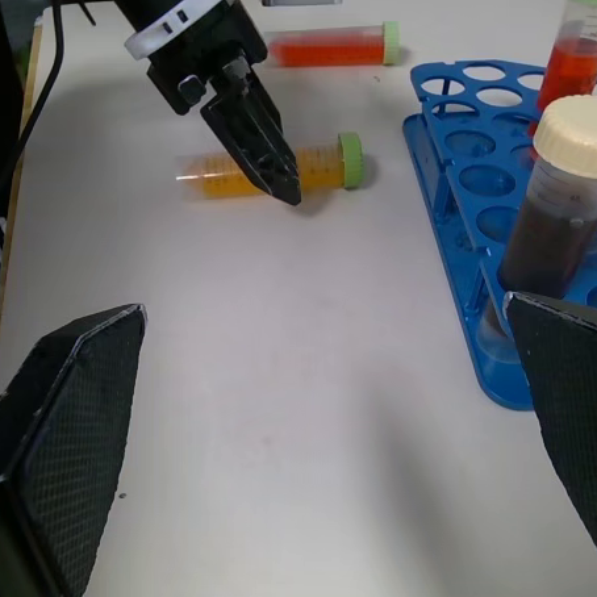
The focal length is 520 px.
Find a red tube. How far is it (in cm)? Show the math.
Position in the image: (326, 49)
Endpoints: (335, 29), (336, 65)
Apparent size = √((336 - 335)² + (65 - 29)²) = 36 px
Physical size ≈ 3.0 cm
Depth = focal length × physical size / apparent size = 520 × 3.0 / 36 = 43.3 cm
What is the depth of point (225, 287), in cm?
28.3
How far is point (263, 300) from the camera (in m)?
0.28
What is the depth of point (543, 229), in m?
0.19
